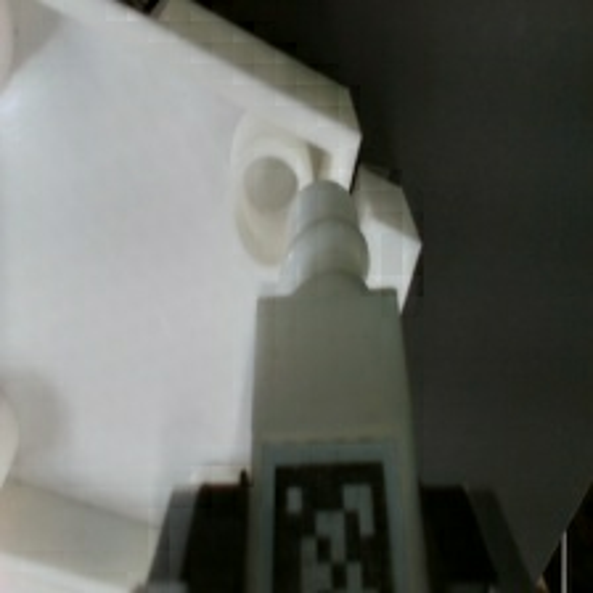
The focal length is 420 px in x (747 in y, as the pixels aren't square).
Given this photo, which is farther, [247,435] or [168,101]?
[247,435]

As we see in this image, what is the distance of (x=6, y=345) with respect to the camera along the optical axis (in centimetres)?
19.6

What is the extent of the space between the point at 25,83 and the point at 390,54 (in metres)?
0.141

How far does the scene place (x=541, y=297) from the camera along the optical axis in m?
0.199

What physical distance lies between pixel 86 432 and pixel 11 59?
0.105m

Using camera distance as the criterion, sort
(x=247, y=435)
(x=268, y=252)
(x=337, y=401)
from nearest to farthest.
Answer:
(x=337, y=401)
(x=268, y=252)
(x=247, y=435)

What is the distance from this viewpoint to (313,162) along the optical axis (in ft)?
0.503

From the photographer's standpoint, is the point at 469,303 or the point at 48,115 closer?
the point at 48,115

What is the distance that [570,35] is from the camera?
164mm

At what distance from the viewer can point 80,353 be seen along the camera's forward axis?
0.200 metres

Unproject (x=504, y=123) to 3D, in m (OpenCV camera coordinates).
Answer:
(0.084, -0.039, 0.173)

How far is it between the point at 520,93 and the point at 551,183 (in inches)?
1.18

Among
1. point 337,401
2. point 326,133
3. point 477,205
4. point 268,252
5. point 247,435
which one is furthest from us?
point 247,435

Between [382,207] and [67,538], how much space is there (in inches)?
7.08

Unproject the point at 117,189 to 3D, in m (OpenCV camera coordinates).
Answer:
(-0.076, -0.024, 0.175)

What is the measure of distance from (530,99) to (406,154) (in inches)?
2.00

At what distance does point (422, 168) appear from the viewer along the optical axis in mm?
178

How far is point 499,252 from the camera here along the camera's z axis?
0.627 feet

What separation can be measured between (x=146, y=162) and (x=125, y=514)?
11.7cm

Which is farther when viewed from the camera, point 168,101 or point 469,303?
point 469,303

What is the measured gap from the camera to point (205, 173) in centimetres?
17.4

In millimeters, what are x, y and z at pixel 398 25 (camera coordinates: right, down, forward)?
(37, -57, 160)

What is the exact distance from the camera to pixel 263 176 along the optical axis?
172 millimetres
